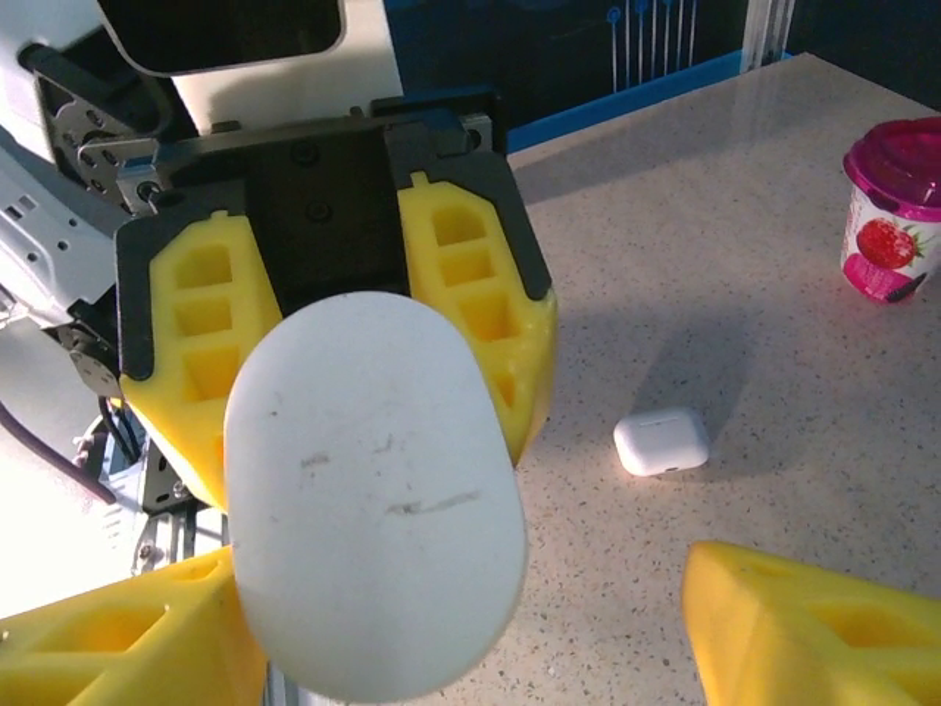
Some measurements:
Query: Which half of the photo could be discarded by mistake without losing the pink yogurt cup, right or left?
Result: left
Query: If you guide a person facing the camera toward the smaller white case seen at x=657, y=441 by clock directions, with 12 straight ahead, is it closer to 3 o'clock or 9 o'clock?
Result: 9 o'clock
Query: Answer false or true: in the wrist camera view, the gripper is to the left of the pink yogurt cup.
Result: true
